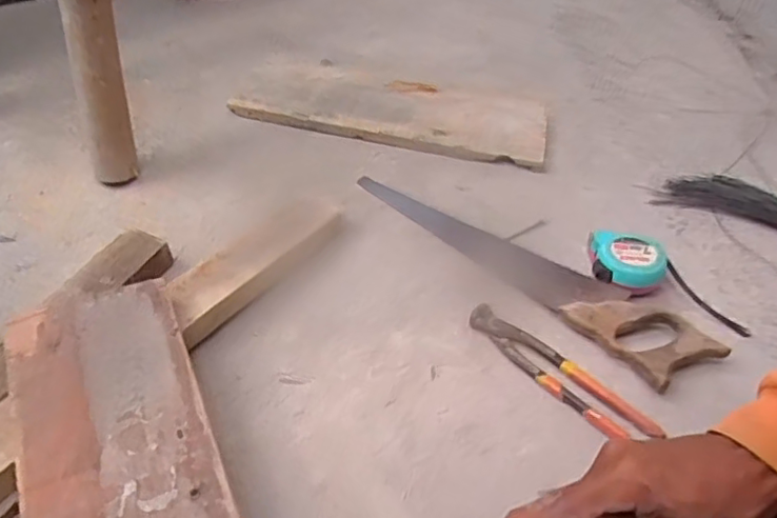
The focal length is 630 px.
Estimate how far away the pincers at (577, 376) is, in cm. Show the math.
Opposite edges: (475, 308), (650, 438)
Physical size ≈ 22.3 cm
Size in pixels = √((650 - 475)² + (438 - 308)²) = 218 px
Distance from the camera = focal length × physical size / size in pixels = 630 × 22.3 / 218 = 64.4 cm
